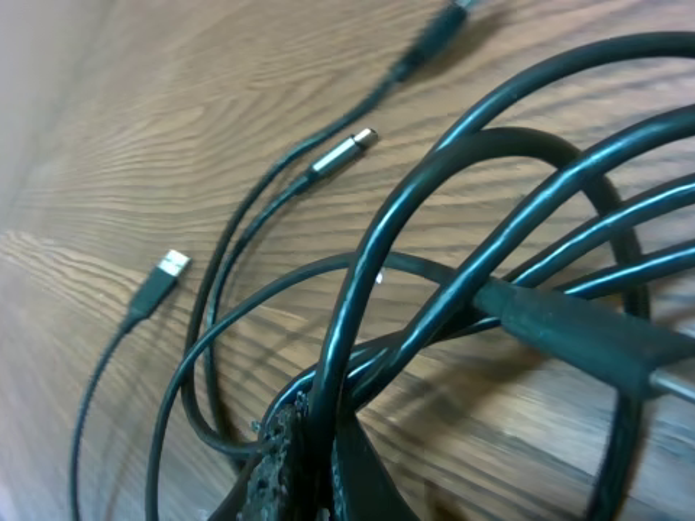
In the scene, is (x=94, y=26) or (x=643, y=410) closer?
(x=643, y=410)

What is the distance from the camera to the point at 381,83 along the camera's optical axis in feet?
0.66

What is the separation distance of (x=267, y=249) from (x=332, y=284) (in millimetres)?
48

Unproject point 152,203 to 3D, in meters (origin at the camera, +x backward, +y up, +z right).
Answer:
(-0.317, 0.039, -0.134)

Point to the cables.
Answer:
[549, 326]

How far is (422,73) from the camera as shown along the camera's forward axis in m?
0.19

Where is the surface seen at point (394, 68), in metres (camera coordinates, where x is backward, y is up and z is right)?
(-0.199, 0.081, 0.020)

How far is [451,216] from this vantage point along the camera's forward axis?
0.16 metres

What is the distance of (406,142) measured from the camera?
0.18 m

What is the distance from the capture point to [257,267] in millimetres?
214

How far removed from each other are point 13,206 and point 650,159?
74.3cm

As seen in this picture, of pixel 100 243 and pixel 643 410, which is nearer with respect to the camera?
pixel 643 410

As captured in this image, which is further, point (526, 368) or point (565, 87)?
point (565, 87)

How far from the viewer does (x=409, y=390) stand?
14.2 centimetres

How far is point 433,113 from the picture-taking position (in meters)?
0.18

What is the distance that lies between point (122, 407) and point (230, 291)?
0.306ft

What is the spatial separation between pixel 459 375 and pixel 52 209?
50.0 cm

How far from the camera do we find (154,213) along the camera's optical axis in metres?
0.31
